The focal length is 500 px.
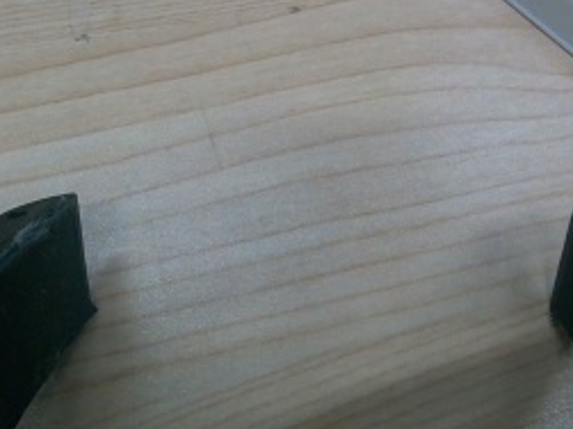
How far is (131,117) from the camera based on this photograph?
0.114 meters

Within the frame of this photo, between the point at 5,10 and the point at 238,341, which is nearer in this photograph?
the point at 238,341

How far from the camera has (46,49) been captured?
0.397 ft

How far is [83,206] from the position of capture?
0.105m

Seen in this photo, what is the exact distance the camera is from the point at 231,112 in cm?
11.5

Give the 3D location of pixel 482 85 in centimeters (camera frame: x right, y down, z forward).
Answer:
(4.8, -3.1, 12.0)

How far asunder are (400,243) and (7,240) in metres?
0.072

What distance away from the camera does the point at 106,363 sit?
0.300 ft

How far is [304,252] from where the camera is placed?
0.334ft

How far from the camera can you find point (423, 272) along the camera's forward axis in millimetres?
101

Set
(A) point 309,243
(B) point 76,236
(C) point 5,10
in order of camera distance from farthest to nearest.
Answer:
(C) point 5,10
(A) point 309,243
(B) point 76,236

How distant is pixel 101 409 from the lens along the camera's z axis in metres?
0.088

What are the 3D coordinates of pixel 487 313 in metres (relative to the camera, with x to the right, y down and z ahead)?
(0.039, 0.019, 0.098)

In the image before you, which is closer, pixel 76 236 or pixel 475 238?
pixel 76 236

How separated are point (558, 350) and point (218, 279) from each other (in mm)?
66

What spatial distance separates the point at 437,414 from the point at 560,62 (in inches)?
3.60

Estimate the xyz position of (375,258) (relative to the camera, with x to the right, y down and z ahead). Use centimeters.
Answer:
(1.8, 0.9, 10.2)

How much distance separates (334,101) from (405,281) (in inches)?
1.79

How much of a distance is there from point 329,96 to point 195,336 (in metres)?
0.063

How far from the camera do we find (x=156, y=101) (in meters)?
0.116

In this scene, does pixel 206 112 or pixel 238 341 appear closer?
pixel 238 341

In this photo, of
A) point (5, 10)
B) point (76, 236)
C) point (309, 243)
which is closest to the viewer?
point (76, 236)

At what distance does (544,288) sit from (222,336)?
6.4cm
